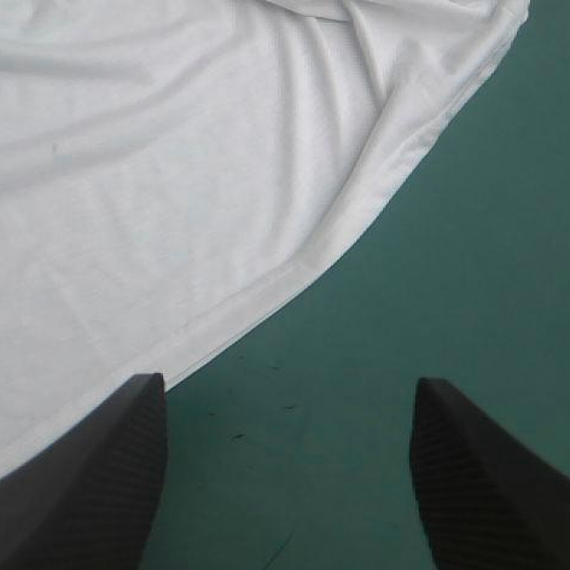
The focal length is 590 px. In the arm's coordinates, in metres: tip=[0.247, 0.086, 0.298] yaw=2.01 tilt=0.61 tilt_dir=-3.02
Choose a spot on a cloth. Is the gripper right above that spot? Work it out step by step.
Cloth: pixel (133, 174)
Going straight down, the gripper lands at: (197, 400)
Offset right in the picture ≈ -0.043 m
Offset up in the picture ≈ 0.123 m
Picture right, in the arm's axes = (cos(yaw), sin(yaw)) = (cos(2.01), sin(2.01)) = (-0.425, 0.905)
Picture up, in the arm's axes = (-sin(yaw), cos(yaw)) = (-0.905, -0.425)
Move = offset right * picture right + offset up * picture up = -0.043 * (-0.425, 0.905) + 0.123 * (-0.905, -0.425) = (-0.093, -0.091) m
Goal = tip + move = (0.247, 0.086) + (-0.093, -0.091) = (0.154, -0.005) m
Length of the move = sqrt((-0.093)^2 + (-0.091)^2) = 0.130 m
Lined up (within 0.02 m)? 0.130 >= 0.02, so no
